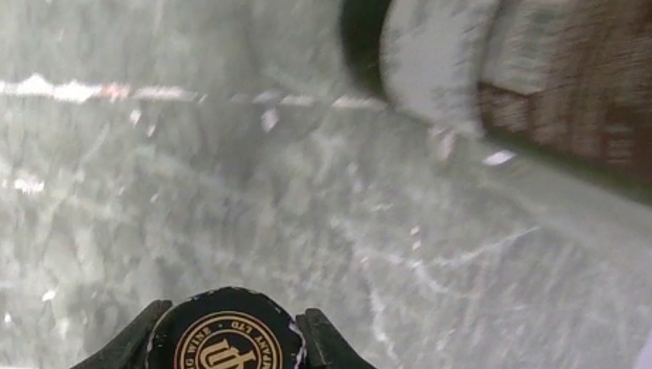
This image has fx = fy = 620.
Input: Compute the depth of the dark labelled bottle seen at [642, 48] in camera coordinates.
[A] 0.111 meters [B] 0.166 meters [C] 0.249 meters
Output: B
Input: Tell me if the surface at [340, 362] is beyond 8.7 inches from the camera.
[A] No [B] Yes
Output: A
